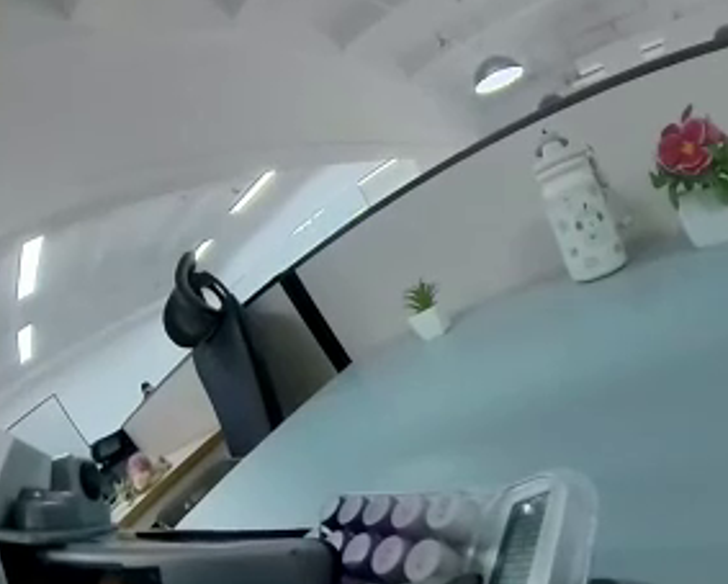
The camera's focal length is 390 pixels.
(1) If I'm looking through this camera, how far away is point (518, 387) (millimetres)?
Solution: Maybe 290 millimetres.
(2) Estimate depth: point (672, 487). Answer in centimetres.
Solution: The depth is 11.1 centimetres.
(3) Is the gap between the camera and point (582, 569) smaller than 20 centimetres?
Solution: yes
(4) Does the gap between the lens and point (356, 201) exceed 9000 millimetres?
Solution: no
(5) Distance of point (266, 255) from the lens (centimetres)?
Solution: I'd say 653.8 centimetres.
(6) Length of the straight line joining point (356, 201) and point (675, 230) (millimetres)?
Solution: Approximately 5321 millimetres.
